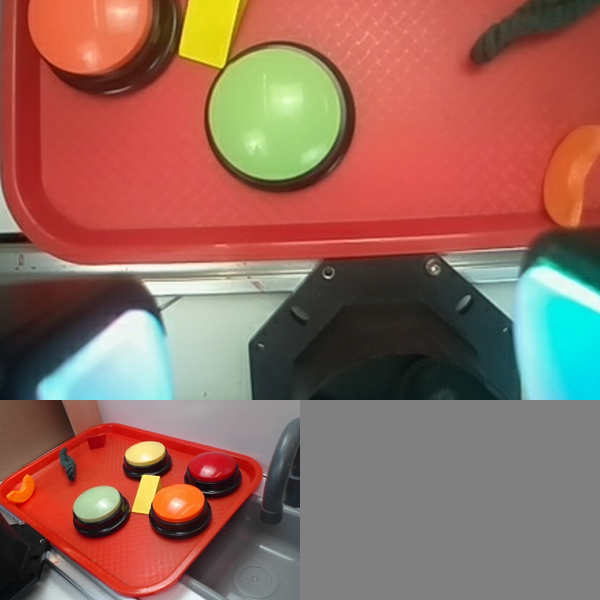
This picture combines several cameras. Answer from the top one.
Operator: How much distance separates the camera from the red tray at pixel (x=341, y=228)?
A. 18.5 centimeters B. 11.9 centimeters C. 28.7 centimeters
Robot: C
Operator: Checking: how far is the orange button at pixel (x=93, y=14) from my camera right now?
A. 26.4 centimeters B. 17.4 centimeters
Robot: A
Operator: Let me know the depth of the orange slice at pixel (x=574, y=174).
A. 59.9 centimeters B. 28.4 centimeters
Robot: B
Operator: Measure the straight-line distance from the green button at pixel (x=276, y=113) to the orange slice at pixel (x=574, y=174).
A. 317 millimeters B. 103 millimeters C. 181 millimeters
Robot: C
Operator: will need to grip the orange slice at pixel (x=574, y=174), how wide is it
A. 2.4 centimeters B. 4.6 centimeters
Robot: A
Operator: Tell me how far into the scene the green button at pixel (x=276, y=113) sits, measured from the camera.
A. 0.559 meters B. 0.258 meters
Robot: B
